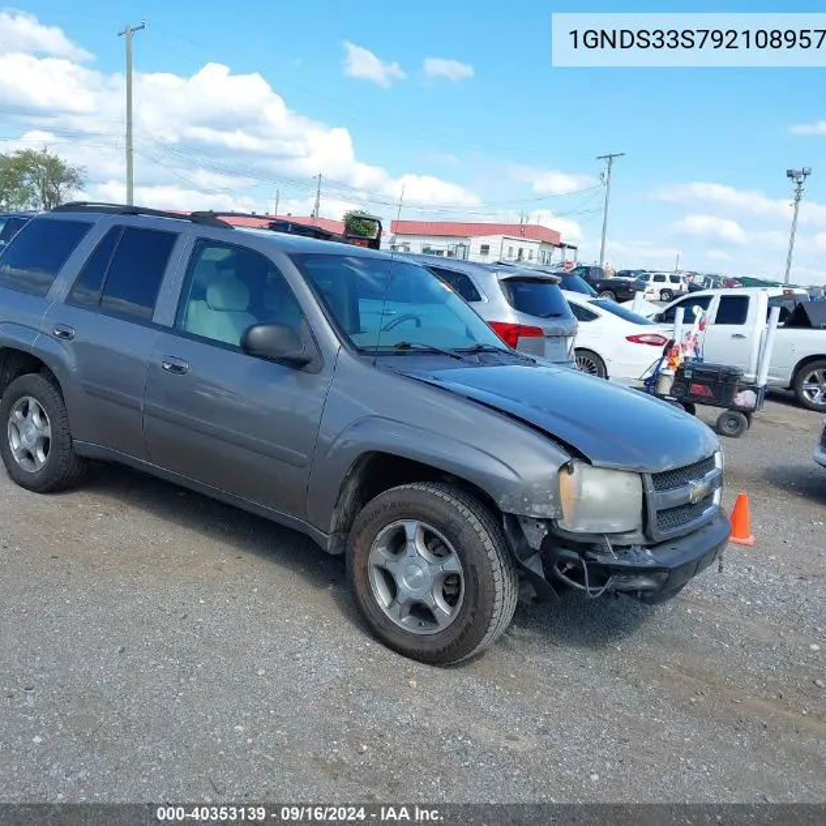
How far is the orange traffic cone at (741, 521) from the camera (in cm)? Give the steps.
Opposite edges: (741, 491), (741, 545)
Physical span ≈ 34.6 cm
Span in the image = 545 − 491 = 54 px
Focal length ≈ 880 px
Depth = focal length × physical span / span in the image = 880 × 34.6 / 54 = 563.9 cm
